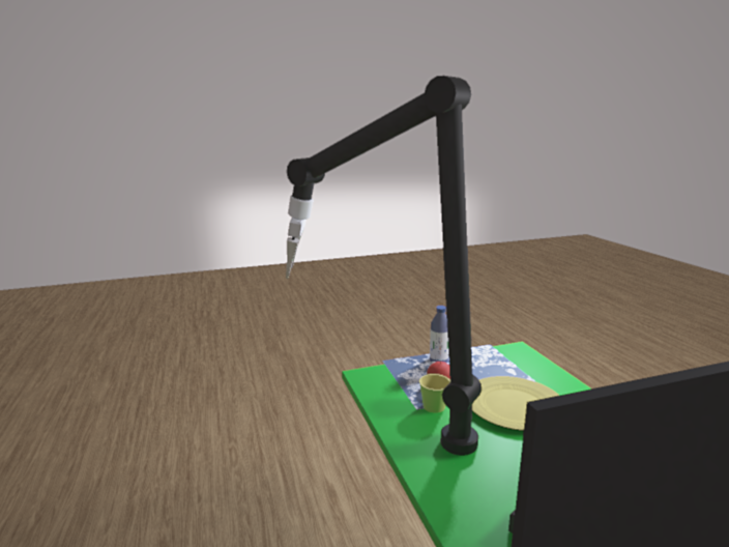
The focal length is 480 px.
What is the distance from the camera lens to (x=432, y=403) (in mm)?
1312

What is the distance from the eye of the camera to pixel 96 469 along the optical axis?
7.765 feet

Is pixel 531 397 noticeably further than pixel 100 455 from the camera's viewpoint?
No

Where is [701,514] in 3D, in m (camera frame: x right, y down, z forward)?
(0.508, 0.363, 0.740)

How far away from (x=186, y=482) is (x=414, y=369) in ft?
4.653

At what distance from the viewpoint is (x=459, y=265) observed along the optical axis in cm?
104.9

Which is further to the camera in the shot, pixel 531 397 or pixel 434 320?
pixel 434 320

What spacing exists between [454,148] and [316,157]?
0.367m

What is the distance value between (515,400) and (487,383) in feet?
0.321

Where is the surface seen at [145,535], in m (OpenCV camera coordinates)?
(-0.909, 1.086, 1.990)

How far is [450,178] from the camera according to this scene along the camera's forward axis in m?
1.005

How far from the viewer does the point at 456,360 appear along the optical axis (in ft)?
3.633

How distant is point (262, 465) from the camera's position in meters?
2.395

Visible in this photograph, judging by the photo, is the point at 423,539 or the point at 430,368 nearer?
the point at 430,368

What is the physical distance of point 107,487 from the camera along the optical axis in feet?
7.387

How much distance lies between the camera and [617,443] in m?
0.633

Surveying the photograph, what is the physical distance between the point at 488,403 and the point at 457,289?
465 millimetres
